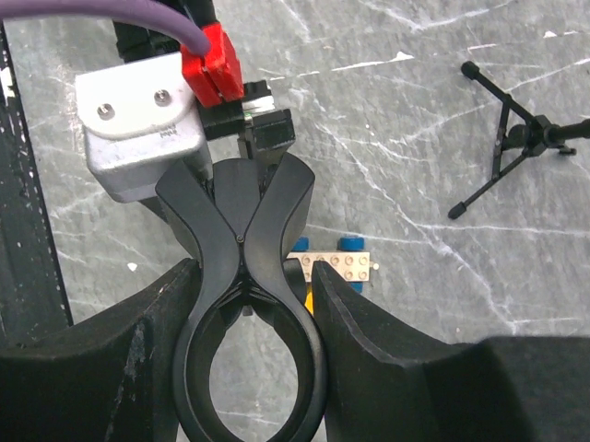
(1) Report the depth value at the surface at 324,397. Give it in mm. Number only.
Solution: 104
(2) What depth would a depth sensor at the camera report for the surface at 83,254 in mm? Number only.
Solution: 410
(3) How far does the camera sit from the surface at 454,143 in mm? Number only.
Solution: 490
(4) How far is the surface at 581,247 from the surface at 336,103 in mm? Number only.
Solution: 371
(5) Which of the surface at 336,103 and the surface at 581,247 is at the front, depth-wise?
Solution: surface at 336,103
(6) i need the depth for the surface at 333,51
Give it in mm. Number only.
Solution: 453
